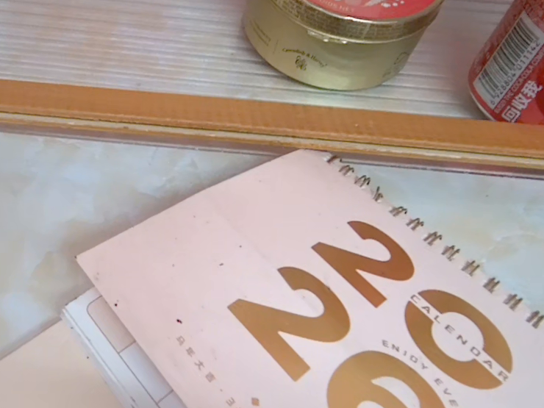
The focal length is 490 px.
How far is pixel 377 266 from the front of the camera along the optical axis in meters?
0.197

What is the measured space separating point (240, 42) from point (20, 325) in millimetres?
208

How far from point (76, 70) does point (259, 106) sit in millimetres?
103

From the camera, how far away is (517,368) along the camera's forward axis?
0.612ft

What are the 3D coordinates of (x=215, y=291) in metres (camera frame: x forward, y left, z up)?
(0.166, 0.020, -0.028)

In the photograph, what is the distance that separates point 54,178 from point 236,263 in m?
0.094

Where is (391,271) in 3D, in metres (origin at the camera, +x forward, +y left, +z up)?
(0.197, -0.040, -0.024)

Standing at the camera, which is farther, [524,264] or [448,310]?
[524,264]

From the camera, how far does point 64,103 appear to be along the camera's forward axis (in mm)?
209

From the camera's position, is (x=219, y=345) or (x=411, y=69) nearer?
(x=219, y=345)

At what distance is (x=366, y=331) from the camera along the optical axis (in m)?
0.175

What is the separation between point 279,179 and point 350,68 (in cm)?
9.1

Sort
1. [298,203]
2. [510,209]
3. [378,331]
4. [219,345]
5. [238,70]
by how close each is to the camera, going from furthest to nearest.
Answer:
[238,70]
[510,209]
[298,203]
[378,331]
[219,345]

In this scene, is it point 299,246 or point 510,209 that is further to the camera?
point 510,209

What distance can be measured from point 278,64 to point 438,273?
0.137m

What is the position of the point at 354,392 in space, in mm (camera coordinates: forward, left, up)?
(159, -24, -55)

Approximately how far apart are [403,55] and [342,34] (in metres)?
0.042

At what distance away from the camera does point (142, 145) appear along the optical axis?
0.232m

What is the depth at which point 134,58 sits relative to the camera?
276 millimetres

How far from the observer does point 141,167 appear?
0.224 meters

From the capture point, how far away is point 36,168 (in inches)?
8.16

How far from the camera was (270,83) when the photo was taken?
11.33 inches

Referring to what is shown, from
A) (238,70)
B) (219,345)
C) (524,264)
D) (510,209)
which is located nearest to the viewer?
(219,345)
